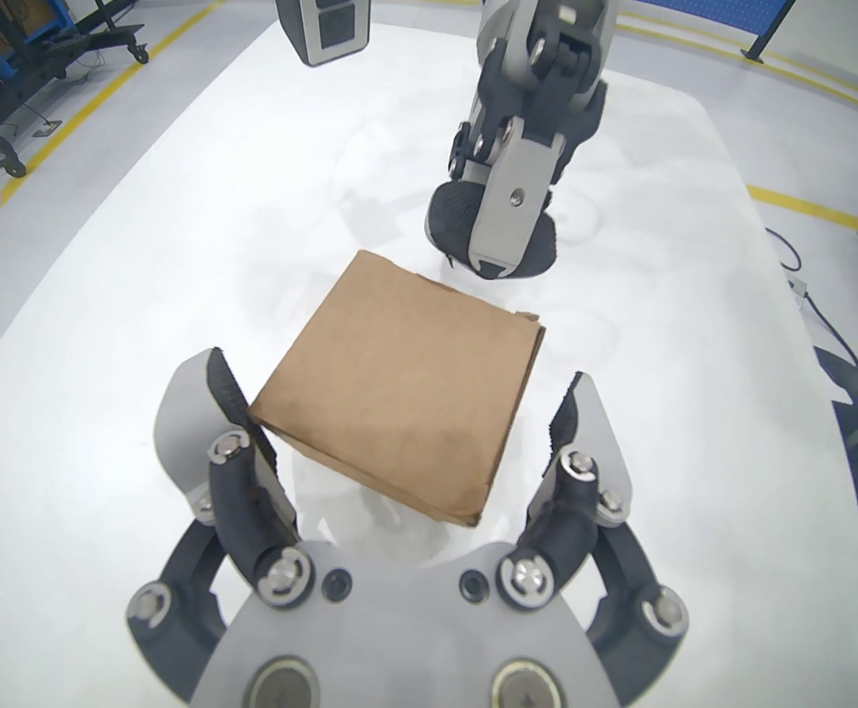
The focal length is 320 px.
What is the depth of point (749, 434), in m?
0.194
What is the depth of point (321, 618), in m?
0.051
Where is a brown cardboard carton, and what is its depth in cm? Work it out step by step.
Pixel: (385, 404)
Edges: (293, 344), (510, 427)
Size in the image = √((510 - 293)² + (427 - 344)²) = 232 px
Physical size ≈ 7.7 cm
Depth = focal length × physical size / size in the image = 320 × 7.7 / 232 = 10.6 cm
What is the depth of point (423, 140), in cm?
29.8
